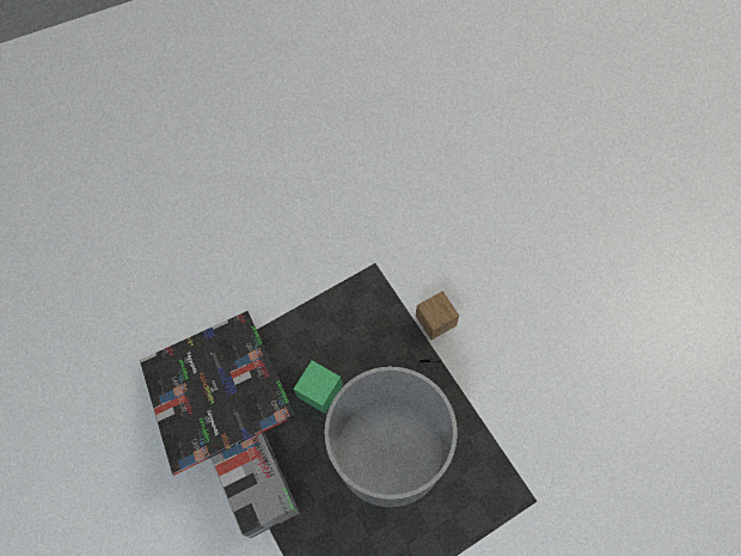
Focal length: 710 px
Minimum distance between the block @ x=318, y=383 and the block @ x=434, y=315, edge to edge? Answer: 126 millimetres.
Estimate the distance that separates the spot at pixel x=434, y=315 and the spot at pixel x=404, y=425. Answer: 139 millimetres.
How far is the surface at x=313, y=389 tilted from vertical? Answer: 90 deg.
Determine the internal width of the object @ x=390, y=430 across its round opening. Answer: 130 millimetres.
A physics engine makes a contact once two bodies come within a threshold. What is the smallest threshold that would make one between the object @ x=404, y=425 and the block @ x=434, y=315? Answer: 82 millimetres.
